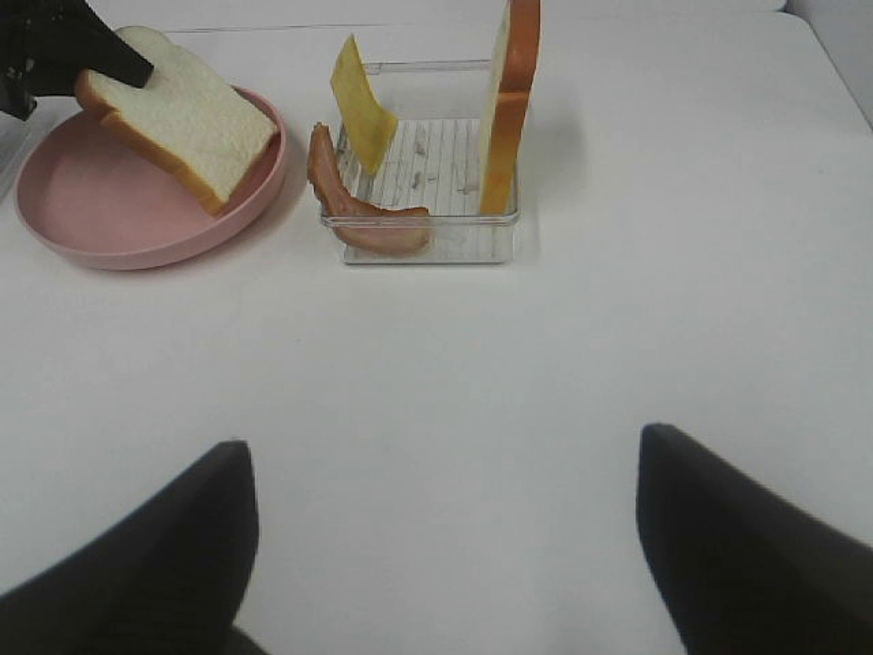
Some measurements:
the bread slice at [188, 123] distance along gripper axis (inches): 16.3
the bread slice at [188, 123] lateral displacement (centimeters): left 17.0
